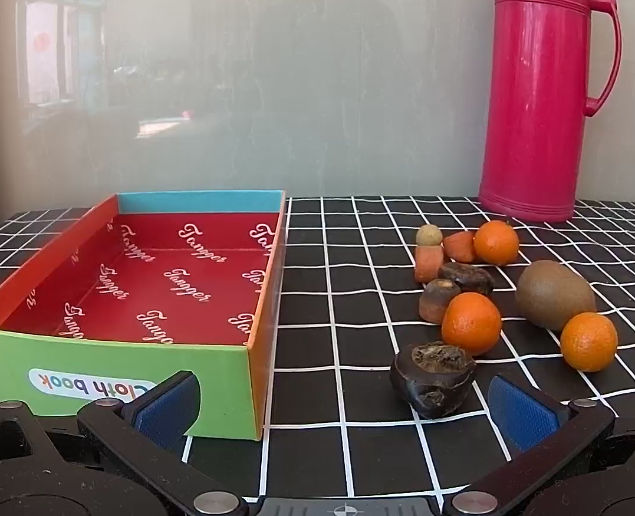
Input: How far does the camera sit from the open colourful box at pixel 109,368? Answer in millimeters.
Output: 183
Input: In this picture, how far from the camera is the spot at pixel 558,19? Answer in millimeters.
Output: 409
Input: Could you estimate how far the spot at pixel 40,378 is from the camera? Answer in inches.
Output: 7.4
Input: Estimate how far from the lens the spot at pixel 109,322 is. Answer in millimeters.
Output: 295
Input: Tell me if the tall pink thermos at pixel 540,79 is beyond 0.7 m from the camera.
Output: nope
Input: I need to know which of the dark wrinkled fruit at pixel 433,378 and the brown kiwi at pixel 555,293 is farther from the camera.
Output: brown kiwi
